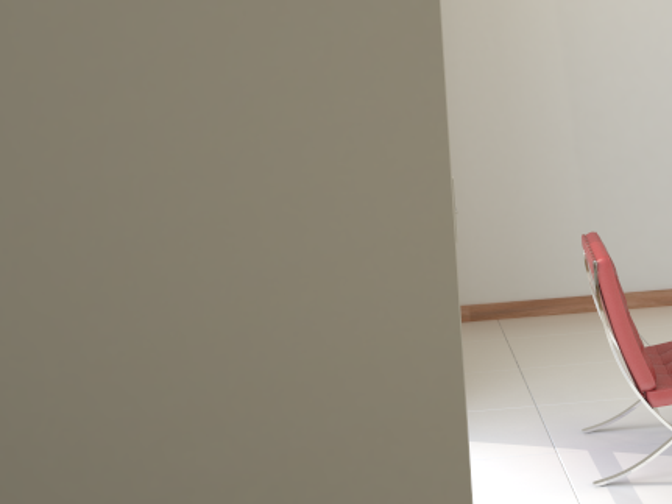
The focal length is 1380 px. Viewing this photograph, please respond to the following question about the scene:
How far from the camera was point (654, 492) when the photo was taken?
492 cm

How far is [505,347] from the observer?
7.36 meters

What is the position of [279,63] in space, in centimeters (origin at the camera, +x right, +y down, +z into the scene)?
(-9, -29, 213)

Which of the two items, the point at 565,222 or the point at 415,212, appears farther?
the point at 565,222

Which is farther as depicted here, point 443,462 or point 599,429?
point 599,429

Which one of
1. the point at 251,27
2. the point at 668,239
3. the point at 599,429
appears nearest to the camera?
the point at 251,27

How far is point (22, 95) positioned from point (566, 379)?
4768 millimetres

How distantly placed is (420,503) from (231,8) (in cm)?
82

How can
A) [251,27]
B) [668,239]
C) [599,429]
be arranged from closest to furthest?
[251,27]
[599,429]
[668,239]

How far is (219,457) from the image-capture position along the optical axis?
2218 millimetres

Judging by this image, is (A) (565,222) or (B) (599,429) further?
(A) (565,222)

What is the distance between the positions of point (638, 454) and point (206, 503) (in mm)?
3427

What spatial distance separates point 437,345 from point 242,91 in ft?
1.63

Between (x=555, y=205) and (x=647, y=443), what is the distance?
270 centimetres

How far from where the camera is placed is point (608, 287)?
194 inches

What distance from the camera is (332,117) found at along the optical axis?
2.14m

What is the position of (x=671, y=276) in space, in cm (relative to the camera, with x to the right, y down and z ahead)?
(195, 16, 803)

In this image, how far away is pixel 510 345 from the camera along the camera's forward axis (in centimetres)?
739

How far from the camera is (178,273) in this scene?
2178 millimetres

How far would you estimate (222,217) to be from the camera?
2164 mm

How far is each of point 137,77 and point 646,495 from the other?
10.8ft

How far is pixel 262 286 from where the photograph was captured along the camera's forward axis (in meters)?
2.18

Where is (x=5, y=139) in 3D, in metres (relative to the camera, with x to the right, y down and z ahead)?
(-0.50, -0.17, 2.16)
